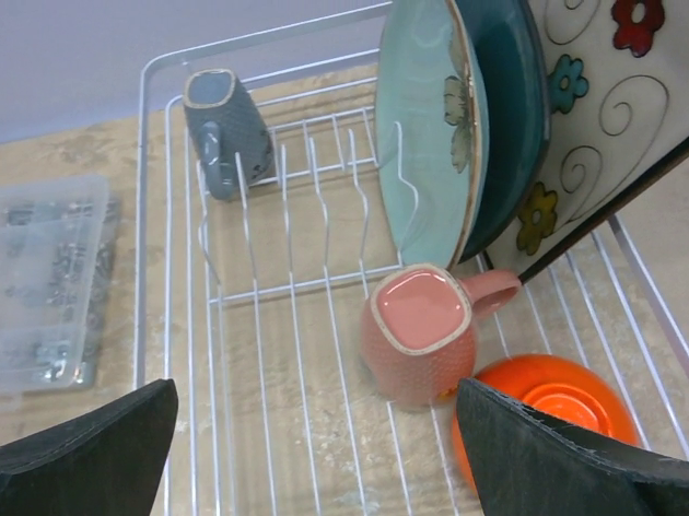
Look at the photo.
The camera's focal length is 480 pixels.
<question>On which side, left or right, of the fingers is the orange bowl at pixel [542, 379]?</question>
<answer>right</answer>
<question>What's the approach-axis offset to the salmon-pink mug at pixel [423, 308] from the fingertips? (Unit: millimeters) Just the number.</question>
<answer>93</answer>
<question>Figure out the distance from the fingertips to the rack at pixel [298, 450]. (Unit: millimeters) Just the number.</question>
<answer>238</answer>
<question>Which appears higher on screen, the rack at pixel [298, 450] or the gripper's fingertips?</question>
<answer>the gripper's fingertips</answer>
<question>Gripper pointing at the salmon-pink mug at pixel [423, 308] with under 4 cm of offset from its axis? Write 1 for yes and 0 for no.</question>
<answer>0</answer>
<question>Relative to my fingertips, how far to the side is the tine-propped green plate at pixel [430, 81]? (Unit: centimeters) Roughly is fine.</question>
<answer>right: 8</answer>
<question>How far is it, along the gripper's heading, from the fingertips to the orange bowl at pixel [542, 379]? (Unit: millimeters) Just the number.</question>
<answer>79</answer>
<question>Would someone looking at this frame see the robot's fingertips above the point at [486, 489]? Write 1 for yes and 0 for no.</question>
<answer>1</answer>
